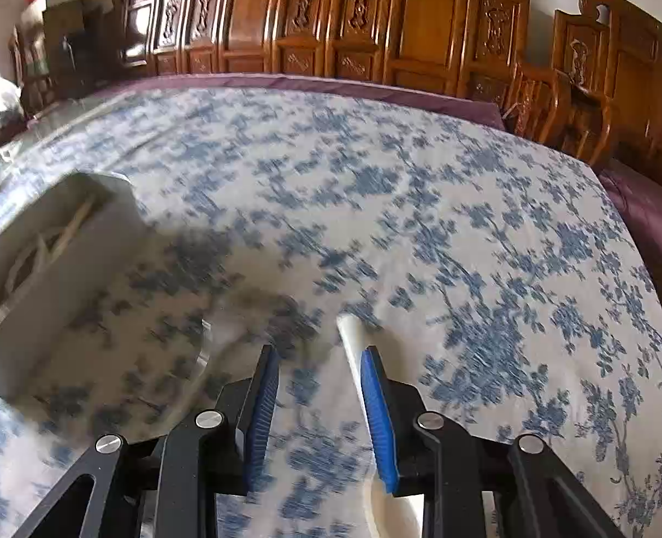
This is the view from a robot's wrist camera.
Input: If I drew a straight line from the tray near (x=47, y=299) to the white spoon near (x=391, y=516), how long would it be, in centimeters? Round it. Say it as you would aloud.
Output: twenty-five centimetres
Input: What depth does the camera see the tray near (x=47, y=299) at, in centimeters? Round it. Say it as you would aloud.
Output: seventeen centimetres
Input: How much distance separates the camera from the white spoon near (x=391, y=516), in centimeters? Round it. Say it as you would aloud.
Output: thirteen centimetres
Input: In terms of distance to the camera, which is greater: pixel (x=490, y=396) or pixel (x=281, y=10)?
Output: pixel (x=281, y=10)
